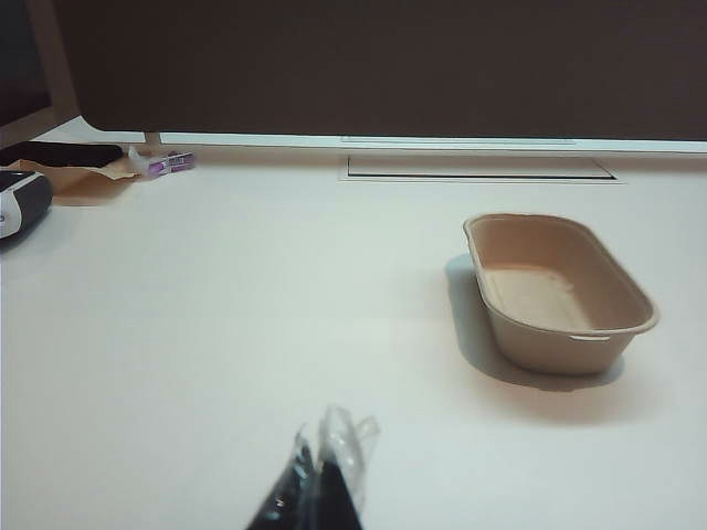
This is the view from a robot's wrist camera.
Lateral offset, tool tip to the lunchbox seen at (558, 290)?
(A) right 179 millimetres
(B) left 179 millimetres
A
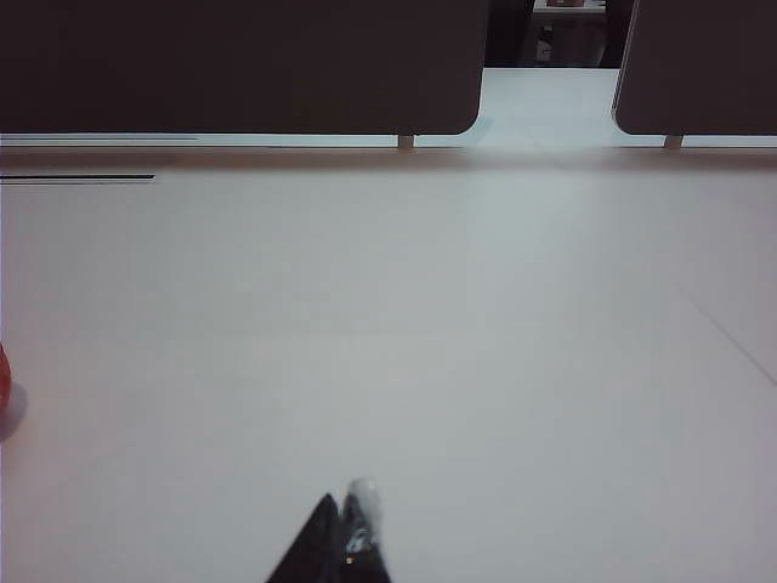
Lateral offset, tool tip to the orange seen at (5, 374)?
(A) left 221 millimetres
(B) right 221 millimetres
A
